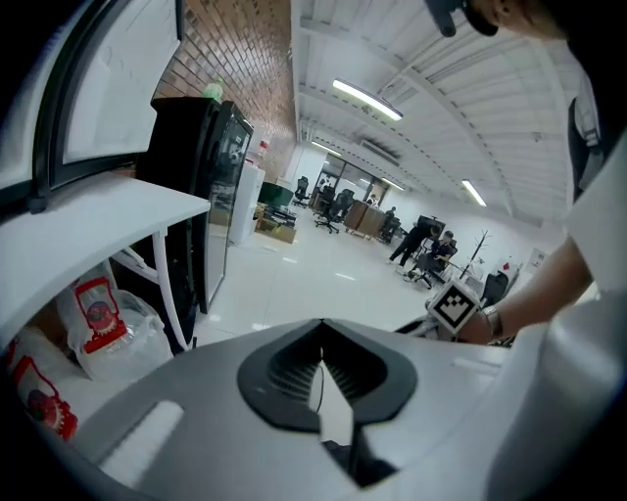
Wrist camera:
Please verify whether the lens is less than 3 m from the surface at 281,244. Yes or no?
yes
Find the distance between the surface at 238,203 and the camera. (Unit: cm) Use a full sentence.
The range from the camera to the surface at 238,203 is 132.2 cm.
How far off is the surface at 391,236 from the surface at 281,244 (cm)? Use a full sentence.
The direct distance between the surface at 281,244 and the surface at 391,236 works out to 404.8 cm.
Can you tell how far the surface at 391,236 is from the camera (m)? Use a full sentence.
Along the camera's viewing axis, the surface at 391,236 is 4.695 m out.
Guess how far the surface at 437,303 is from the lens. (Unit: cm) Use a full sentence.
The z-distance from the camera to the surface at 437,303 is 19.4 cm.
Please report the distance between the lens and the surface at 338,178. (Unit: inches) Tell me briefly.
The surface at 338,178 is at a depth of 178.9 in.
